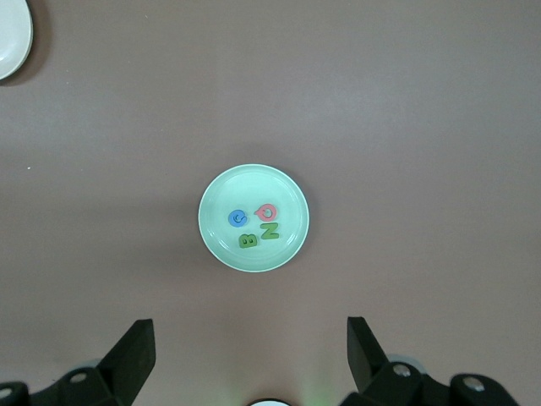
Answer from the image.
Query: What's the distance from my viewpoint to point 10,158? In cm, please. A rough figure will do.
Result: 61 centimetres or so.
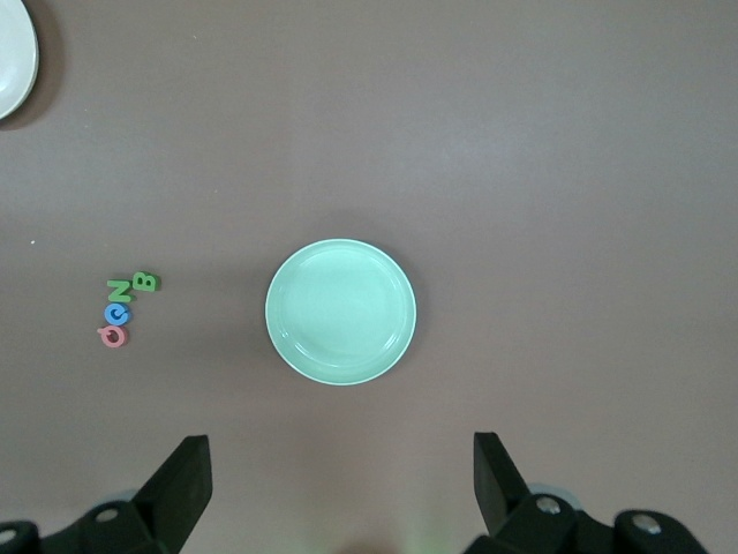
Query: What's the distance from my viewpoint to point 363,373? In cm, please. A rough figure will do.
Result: 61 centimetres or so.
